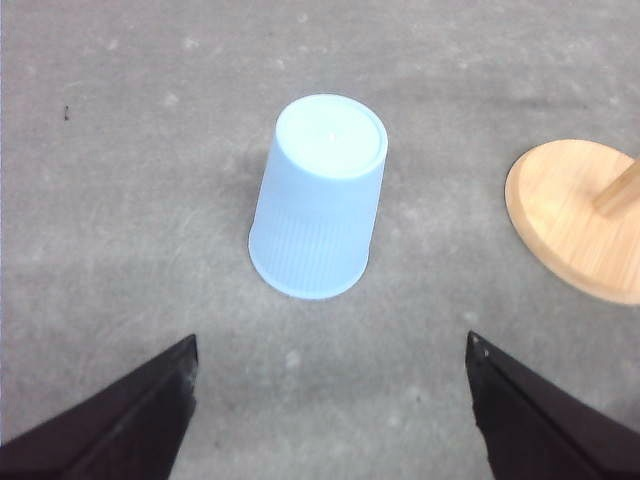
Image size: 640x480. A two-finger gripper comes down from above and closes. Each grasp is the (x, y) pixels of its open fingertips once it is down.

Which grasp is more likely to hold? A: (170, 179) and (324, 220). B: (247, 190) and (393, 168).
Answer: B

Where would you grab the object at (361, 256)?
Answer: [[246, 169], [394, 199]]

